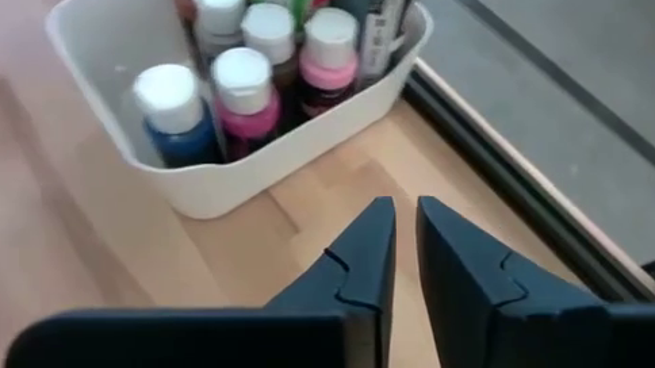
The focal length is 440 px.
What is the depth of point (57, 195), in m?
0.272
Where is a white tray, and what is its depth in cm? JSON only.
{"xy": [114, 31], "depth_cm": 27.9}
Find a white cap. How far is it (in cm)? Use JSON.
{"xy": [165, 84], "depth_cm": 20.2}
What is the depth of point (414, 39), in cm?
28.4
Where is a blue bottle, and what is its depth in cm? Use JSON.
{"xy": [177, 118], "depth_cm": 20.1}
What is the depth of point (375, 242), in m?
0.079
